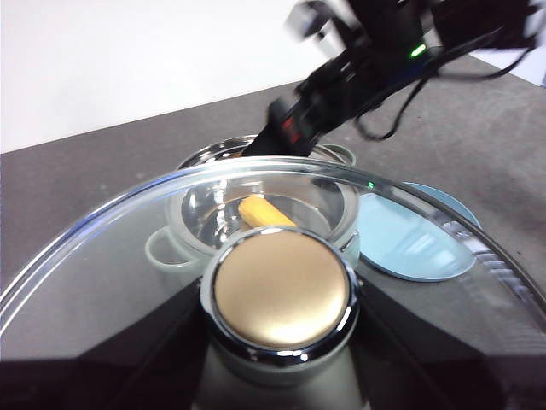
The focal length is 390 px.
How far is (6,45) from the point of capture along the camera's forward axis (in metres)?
0.660

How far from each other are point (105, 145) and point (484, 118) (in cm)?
80.3

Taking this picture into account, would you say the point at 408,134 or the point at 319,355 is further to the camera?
the point at 408,134

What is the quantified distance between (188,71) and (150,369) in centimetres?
85.4

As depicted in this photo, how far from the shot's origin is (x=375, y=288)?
11.6 cm

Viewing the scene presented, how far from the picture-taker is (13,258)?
0.566 metres

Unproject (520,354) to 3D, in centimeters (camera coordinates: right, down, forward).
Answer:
(9.0, 5.6, 14.5)

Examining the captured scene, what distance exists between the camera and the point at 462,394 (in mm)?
62

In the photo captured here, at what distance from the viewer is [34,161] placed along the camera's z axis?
745 mm

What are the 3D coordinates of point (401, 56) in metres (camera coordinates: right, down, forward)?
(0.105, -0.128, 0.336)

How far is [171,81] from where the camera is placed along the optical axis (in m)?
0.846

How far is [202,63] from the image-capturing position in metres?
0.853

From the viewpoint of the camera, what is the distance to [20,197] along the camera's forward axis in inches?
26.18

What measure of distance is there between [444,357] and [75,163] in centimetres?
79.2

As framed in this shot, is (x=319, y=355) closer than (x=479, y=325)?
Yes

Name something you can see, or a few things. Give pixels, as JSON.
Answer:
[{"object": "glass lid", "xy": [111, 256]}]

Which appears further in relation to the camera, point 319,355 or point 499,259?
point 499,259
